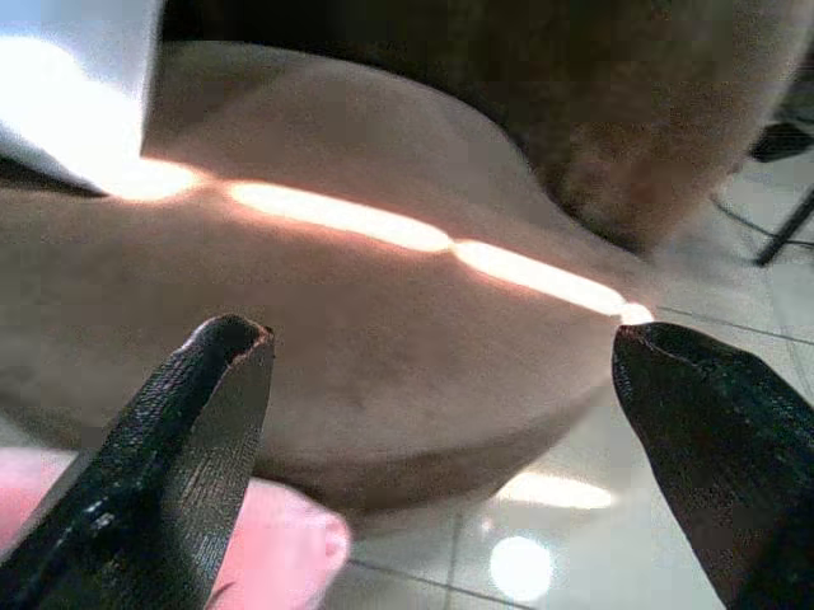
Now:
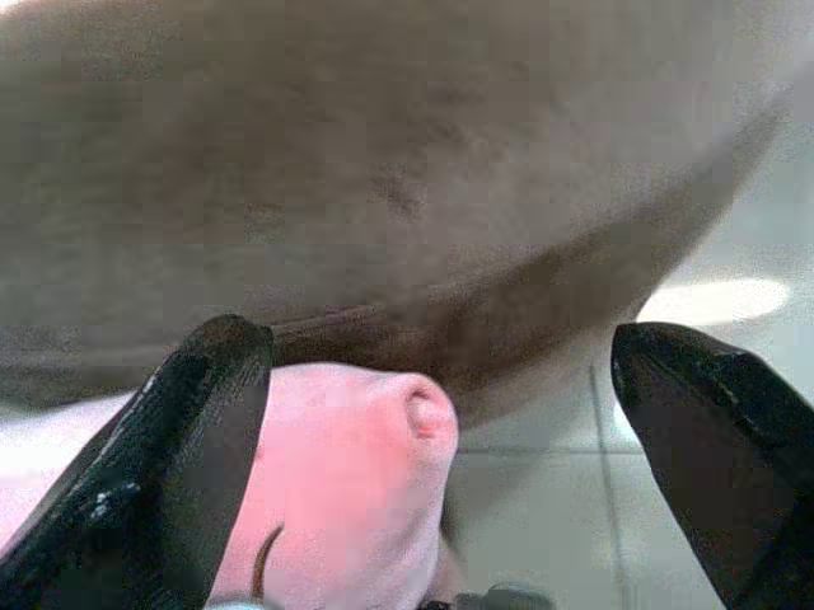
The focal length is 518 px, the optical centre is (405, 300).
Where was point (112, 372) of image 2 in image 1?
hidden
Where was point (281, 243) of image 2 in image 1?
[285, 409]
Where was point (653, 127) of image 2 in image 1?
[507, 400]
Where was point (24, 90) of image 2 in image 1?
[166, 268]
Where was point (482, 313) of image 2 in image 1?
[385, 475]
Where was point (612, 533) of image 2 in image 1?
out of view
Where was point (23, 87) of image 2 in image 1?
[166, 266]
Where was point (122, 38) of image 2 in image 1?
[232, 256]
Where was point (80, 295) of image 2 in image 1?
hidden
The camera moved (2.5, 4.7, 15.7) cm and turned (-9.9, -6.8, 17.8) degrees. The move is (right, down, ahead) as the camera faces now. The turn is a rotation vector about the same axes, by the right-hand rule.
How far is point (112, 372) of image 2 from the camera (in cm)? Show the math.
In image 1: hidden, so can't triangulate
Estimated depth: about 21.5 cm
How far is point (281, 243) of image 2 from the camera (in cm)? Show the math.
In image 1: (285, 409)
Lens distortion: small
With the camera's turn undone = (285, 409) rotated by (9.9, 6.8, -17.8) degrees = (373, 339)
Parallax in y = 339 - 243 = 96 px
Pixels from centre = 339 - 300 = 39 px
Depth = (focal length * move down - pixels from centre * move ahead) / parallax = (518 * 4.7 - 39 * 15.7) / 96 = (2434.6 - 612.3) / 96 = 1822.3 / 96 = 19.0 cm
